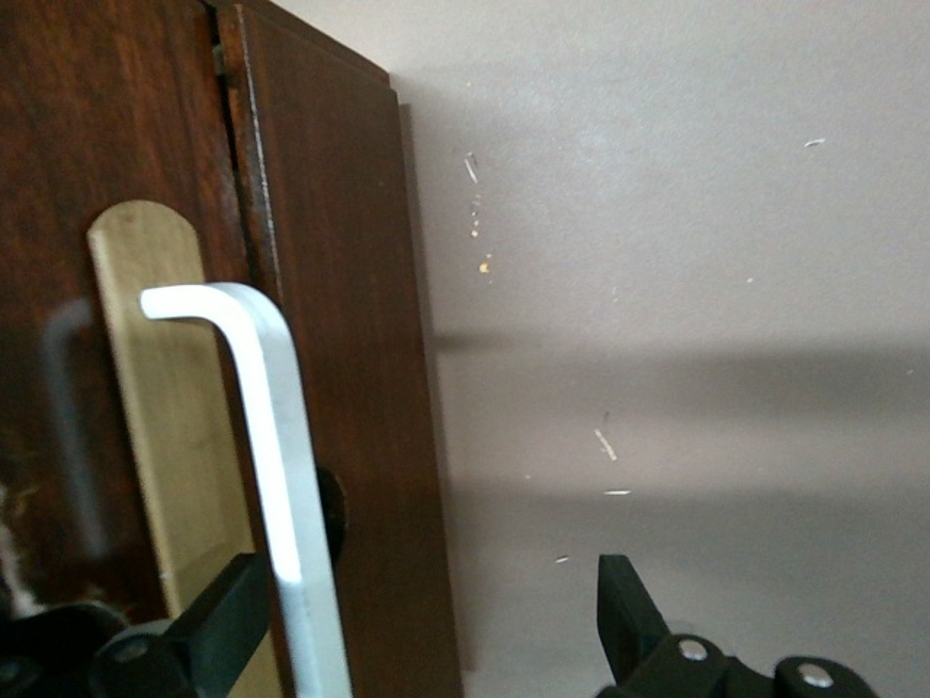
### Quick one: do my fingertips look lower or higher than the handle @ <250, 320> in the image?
lower

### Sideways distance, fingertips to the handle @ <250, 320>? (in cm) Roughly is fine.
4 left

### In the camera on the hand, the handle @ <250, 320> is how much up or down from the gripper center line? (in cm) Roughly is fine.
7 up

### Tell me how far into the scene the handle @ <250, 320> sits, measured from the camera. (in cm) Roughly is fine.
12

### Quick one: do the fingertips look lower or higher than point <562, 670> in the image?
higher

